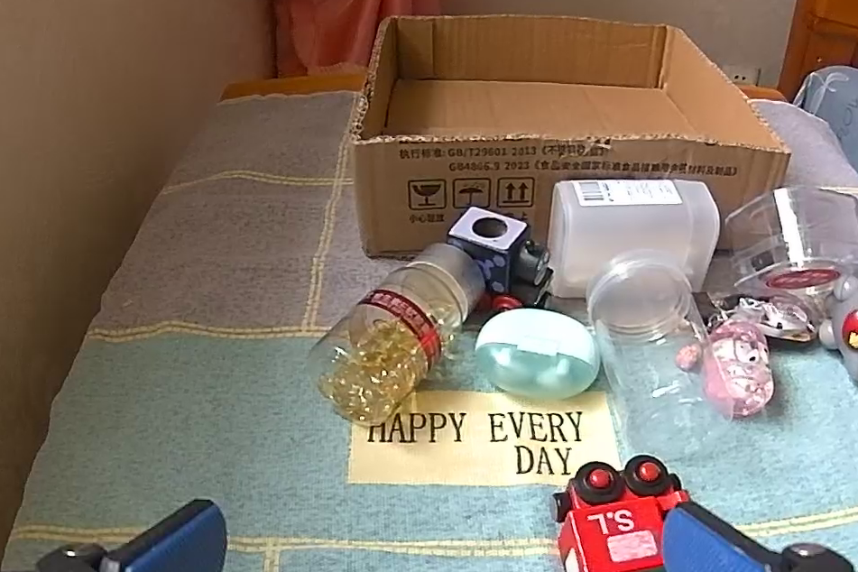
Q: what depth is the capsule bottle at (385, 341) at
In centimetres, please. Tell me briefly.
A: The capsule bottle at (385, 341) sits 29.0 cm from the camera.
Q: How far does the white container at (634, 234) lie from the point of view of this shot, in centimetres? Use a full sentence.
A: The white container at (634, 234) is at a depth of 32.7 cm.
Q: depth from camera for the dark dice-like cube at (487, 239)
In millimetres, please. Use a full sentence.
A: In this image, the depth of the dark dice-like cube at (487, 239) is roughly 327 mm.
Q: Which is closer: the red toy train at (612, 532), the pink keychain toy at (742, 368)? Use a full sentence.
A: The red toy train at (612, 532) and the pink keychain toy at (742, 368) differ in depth, and the closer of them is the red toy train.
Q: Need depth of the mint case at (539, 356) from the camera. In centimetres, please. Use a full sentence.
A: Looking through the camera, the mint case at (539, 356) is about 30.7 cm away.
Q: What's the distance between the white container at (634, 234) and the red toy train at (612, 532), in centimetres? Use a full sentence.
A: Taking depth into account, the white container at (634, 234) and the red toy train at (612, 532) are 15.9 cm apart.
